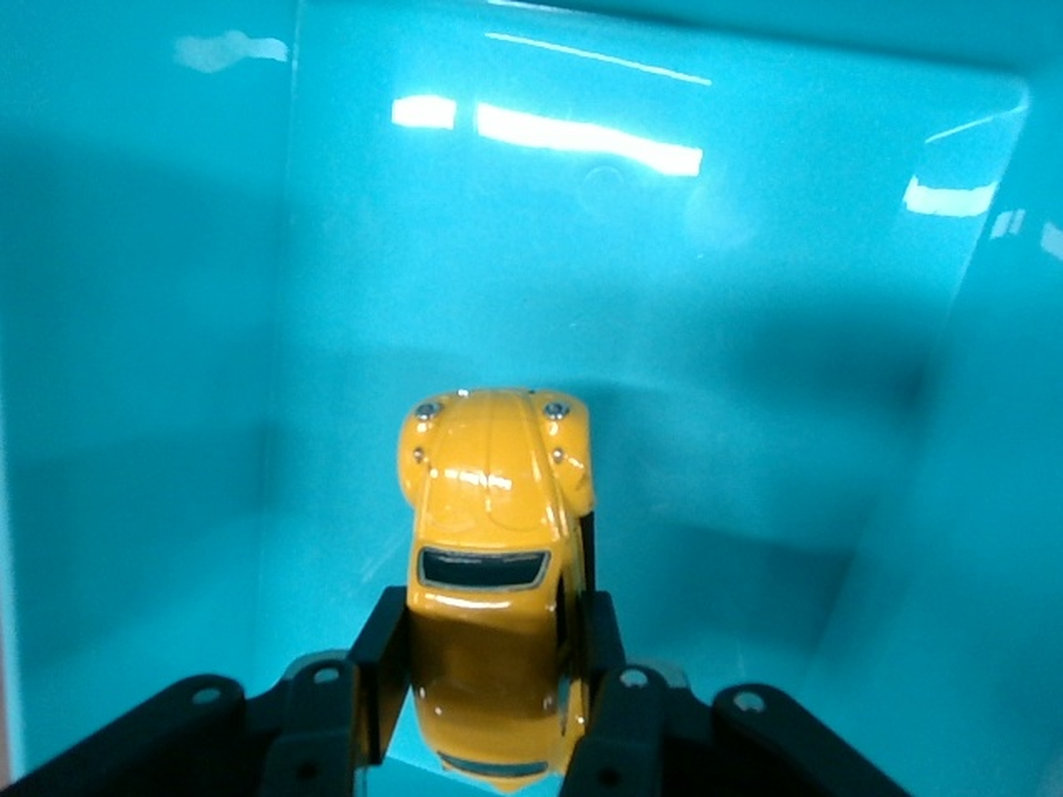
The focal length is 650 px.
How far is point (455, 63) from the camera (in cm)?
20.6
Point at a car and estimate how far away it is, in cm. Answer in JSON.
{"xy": [495, 480], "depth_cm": 14.1}
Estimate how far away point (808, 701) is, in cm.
23.4
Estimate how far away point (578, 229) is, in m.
0.21
